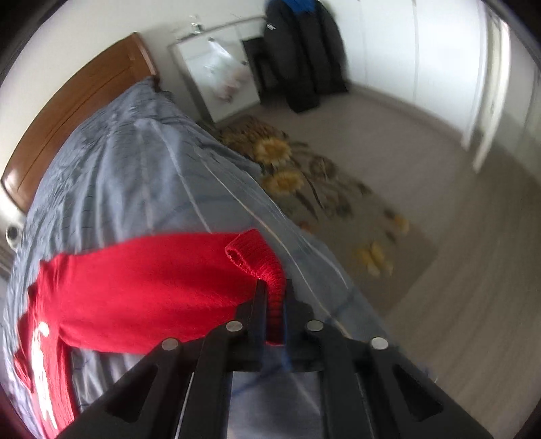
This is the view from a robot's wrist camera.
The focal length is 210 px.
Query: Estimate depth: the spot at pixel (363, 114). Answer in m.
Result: Approx. 1.178 m.
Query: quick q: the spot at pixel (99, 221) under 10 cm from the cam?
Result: No.
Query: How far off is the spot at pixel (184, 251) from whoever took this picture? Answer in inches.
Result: Approx. 6.0 in.
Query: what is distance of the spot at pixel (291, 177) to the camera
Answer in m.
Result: Approx. 0.975 m.
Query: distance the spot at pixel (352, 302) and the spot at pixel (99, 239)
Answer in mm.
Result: Approx. 301 mm.
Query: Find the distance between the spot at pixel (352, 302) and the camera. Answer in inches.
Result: Approx. 5.1 in.
